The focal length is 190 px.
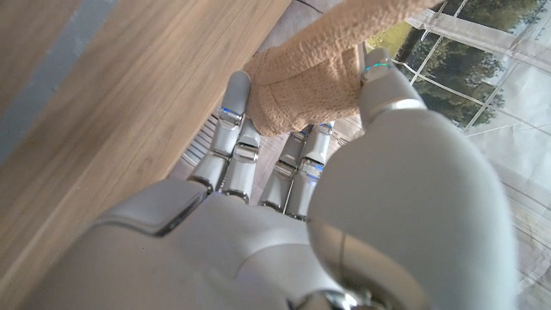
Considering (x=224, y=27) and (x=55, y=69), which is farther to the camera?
(x=224, y=27)

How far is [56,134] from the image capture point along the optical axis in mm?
194

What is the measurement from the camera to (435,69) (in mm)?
391

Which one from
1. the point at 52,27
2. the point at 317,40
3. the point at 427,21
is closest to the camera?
the point at 317,40

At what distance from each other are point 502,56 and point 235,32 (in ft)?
1.61

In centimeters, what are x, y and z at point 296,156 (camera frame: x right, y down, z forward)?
(1.3, -0.4, 13.7)

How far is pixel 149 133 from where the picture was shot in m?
0.30

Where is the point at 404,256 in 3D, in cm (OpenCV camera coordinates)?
(2.9, 2.0, 4.4)

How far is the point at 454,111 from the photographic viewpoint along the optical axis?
1.253ft

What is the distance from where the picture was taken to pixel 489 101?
1.186ft

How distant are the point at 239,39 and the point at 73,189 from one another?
32.7cm

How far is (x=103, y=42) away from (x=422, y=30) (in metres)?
0.54

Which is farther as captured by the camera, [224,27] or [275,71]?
[224,27]

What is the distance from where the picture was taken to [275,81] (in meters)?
0.11

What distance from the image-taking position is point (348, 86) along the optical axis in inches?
3.72

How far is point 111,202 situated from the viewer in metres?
0.32

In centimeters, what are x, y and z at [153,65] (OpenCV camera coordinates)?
(-15.6, -11.2, 23.9)

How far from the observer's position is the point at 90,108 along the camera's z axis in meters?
0.21

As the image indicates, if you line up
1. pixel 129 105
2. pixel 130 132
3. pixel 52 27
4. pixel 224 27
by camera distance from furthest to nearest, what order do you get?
1. pixel 224 27
2. pixel 130 132
3. pixel 129 105
4. pixel 52 27

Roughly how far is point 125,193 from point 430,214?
1.379 ft

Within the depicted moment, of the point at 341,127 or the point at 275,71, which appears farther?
the point at 341,127

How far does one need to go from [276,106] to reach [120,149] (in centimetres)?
27.4

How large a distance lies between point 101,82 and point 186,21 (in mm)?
119
